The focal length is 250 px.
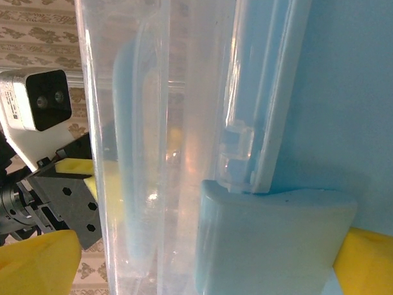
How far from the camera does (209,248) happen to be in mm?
81

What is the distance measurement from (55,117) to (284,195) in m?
0.190

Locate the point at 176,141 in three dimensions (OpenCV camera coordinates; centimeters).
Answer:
(-0.7, -0.2, 9.2)

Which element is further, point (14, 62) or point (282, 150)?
point (14, 62)

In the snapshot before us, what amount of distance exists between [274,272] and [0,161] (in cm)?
24.7

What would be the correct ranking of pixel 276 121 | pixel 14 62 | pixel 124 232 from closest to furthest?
pixel 276 121
pixel 124 232
pixel 14 62

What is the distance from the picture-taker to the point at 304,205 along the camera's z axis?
0.074 metres

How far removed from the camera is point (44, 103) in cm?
18.8

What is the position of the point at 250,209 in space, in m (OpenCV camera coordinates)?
(0.016, 0.018, 0.074)

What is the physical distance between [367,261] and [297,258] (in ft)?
0.064

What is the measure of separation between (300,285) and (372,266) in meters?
0.025

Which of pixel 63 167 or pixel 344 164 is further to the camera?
pixel 63 167

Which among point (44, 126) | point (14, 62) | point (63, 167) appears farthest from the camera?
point (14, 62)

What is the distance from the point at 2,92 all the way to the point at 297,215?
0.201 meters

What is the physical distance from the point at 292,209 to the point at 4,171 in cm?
25.7

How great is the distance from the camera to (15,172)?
0.770ft

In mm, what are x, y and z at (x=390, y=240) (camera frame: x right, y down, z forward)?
(59, 28, 75)

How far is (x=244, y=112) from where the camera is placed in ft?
0.246

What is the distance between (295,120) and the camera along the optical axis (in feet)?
0.237

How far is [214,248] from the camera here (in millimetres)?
79

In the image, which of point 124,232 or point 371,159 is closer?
point 371,159

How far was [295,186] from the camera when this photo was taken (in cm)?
7.9

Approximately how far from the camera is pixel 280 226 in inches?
2.98
